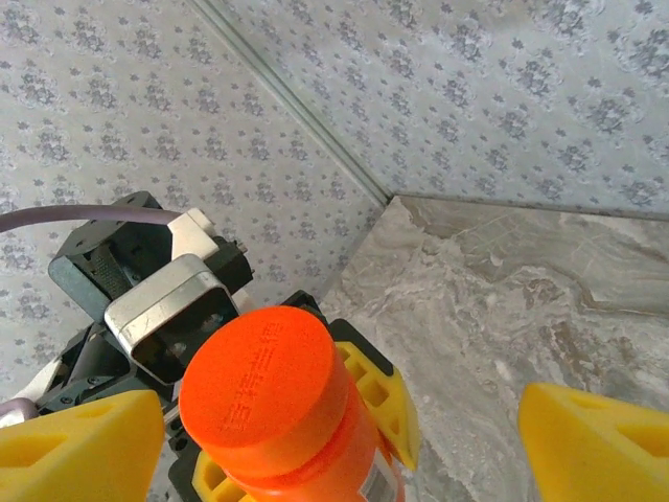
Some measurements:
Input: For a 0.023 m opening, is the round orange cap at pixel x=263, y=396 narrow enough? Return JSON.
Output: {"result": false}
